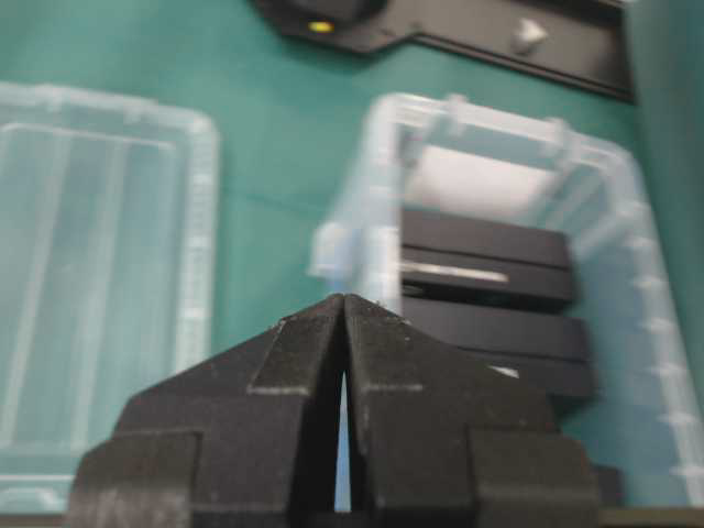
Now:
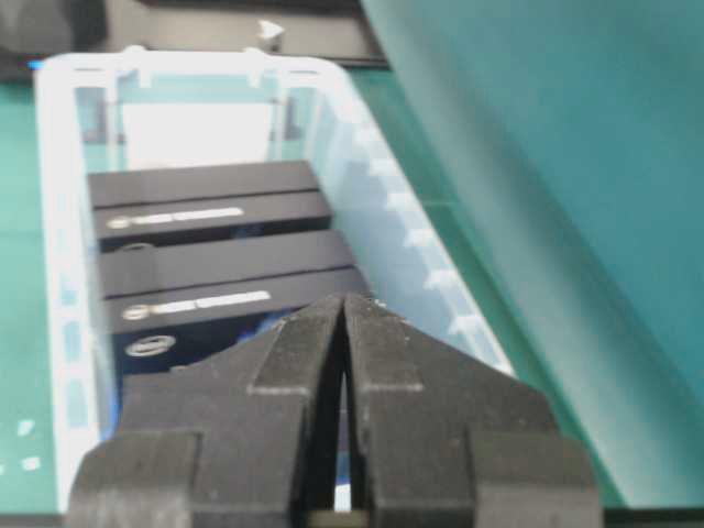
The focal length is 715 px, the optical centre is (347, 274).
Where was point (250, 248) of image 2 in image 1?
[505, 319]
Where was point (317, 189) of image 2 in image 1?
[567, 269]
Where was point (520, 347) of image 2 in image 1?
hidden
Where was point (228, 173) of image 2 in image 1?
[497, 232]
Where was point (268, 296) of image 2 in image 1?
[514, 374]
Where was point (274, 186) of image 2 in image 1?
[534, 257]
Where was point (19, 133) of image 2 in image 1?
[292, 91]
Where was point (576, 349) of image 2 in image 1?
out of view
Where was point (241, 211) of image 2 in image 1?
[505, 278]
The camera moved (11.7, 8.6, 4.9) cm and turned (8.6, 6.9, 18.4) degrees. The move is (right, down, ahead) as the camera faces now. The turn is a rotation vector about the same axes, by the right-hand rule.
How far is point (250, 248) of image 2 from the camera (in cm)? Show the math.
In image 1: (505, 319)
Lens distortion: small
Without the rotation = (505, 319) rotated by (-8.6, -6.9, -18.4) degrees = (443, 386)
Parallax in x = 443 − 250 = 193 px
Pixels from centre = 443 − 347 = 96 px
Depth = (focal length × move right − pixels from centre × move ahead) / parallax = (715 × 11.7 − 96 × 4.9) / 193 = (8365.5 − 470.4) / 193 = 7895.1 / 193 = 40.9 cm
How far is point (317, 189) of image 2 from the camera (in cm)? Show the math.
In image 1: (567, 269)
Lens distortion: small
Without the rotation = (567, 269) rotated by (-8.6, -6.9, -18.4) degrees = (482, 320)
Parallax in x = 482 − 317 = 165 px
Pixels from centre = 482 − 347 = 135 px
Depth = (focal length × move right − pixels from centre × move ahead) / parallax = (715 × 11.7 − 135 × 4.9) / 165 = (8365.5 − 661.5) / 165 = 7704 / 165 = 46.7 cm
